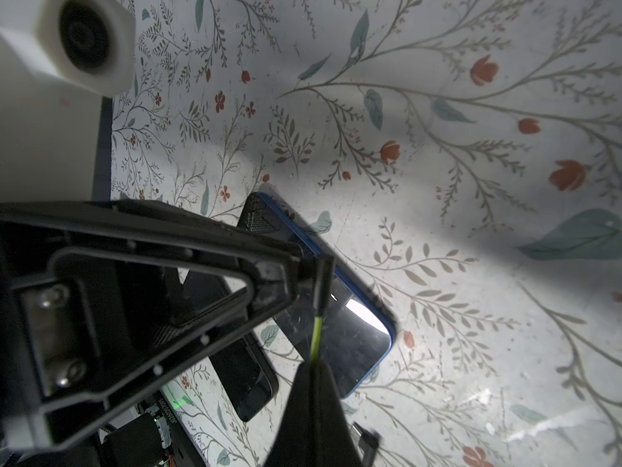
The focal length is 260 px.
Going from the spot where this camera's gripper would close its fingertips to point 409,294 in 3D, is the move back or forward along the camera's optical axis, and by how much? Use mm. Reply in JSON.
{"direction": "forward", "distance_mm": 52}

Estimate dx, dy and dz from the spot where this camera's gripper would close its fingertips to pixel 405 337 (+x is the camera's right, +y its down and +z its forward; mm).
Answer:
(52, 7, 56)

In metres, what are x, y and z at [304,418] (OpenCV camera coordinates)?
(-0.001, 0.045, 0.069)

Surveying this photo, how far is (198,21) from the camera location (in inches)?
9.77

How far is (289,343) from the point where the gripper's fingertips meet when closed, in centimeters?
12.2

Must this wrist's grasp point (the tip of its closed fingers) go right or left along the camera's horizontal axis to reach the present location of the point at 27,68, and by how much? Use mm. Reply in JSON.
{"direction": "left", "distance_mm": 82}

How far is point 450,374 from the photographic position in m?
0.138

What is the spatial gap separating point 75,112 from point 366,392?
0.195 meters

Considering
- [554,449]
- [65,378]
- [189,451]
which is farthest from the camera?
[189,451]

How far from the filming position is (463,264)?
13.0cm

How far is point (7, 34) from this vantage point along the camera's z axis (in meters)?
0.068

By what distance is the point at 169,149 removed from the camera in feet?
0.992

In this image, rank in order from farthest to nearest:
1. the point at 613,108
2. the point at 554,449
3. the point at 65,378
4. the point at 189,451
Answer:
the point at 189,451, the point at 554,449, the point at 613,108, the point at 65,378

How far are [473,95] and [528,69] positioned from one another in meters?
0.021

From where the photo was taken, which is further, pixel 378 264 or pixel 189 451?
pixel 189 451

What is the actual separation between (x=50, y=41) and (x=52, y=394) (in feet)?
0.296

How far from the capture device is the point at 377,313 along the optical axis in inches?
6.13

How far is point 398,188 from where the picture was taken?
14.6cm

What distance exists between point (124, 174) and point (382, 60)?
0.397 metres

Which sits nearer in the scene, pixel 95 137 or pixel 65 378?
pixel 65 378

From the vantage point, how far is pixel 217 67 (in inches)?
9.31

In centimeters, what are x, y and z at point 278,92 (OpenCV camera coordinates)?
(-2.4, -9.8, 19.4)

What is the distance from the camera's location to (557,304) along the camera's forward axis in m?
0.109

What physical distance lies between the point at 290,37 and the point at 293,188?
99mm

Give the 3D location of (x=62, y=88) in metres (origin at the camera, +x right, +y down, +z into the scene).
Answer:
(-0.078, -0.042, 0.083)

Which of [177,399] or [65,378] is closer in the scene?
[65,378]

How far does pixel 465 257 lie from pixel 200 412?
0.329m
